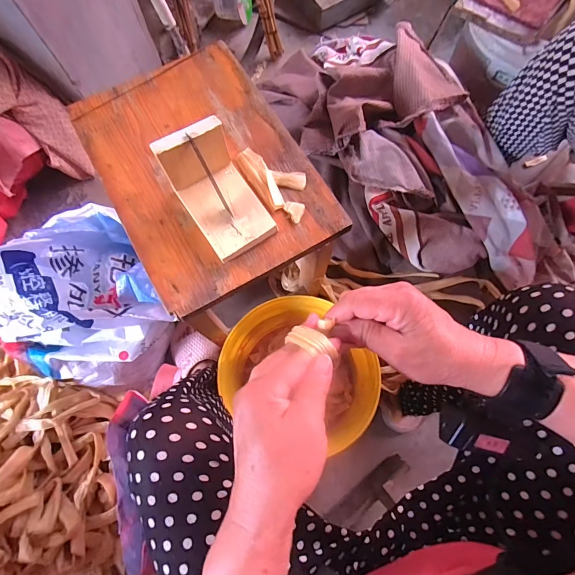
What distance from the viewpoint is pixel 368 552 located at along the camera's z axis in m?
0.36

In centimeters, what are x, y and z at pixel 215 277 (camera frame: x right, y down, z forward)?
(-8.2, -1.1, 40.0)

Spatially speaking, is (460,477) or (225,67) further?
(225,67)

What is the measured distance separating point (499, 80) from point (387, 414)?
731 mm

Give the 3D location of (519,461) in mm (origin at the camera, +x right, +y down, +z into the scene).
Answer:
(228, 171, 347)

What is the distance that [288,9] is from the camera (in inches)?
39.78

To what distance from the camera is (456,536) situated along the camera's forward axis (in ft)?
1.20

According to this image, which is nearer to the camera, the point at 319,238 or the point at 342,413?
the point at 319,238

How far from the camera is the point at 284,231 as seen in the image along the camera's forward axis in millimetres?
418

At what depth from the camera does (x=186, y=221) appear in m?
0.42

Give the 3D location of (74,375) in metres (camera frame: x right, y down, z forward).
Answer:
(-0.388, 0.160, 0.641)

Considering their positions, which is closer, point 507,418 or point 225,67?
point 507,418

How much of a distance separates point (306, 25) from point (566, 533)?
1220mm

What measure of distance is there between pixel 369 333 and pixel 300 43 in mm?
1070

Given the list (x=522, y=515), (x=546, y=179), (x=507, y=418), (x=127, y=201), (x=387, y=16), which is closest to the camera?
(x=507, y=418)

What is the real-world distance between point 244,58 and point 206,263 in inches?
31.89

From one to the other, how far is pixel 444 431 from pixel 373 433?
1.597 ft

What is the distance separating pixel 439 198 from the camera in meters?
0.64

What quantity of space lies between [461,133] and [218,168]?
1.573ft

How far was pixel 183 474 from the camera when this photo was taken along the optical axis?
0.998ft

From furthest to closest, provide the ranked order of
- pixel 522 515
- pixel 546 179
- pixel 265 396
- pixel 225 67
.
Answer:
pixel 546 179
pixel 225 67
pixel 522 515
pixel 265 396

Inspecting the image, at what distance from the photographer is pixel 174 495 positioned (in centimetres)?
30.0

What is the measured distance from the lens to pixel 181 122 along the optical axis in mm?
461
